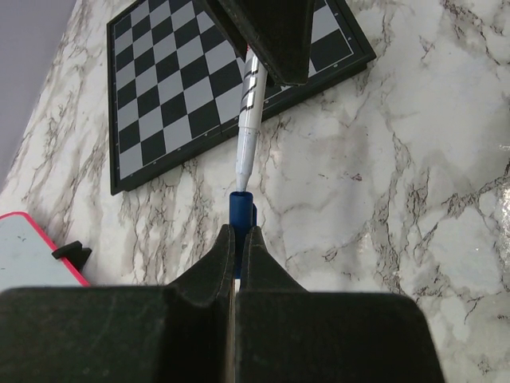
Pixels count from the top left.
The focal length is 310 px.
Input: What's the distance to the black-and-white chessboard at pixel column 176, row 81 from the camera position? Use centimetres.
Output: I'd say 37.5 centimetres.
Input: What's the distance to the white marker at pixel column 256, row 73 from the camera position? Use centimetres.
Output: I'd say 13.2 centimetres.
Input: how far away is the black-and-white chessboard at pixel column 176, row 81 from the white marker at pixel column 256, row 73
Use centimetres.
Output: Around 27.5 centimetres.
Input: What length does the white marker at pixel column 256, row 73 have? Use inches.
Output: Somewhere around 2.3 inches.
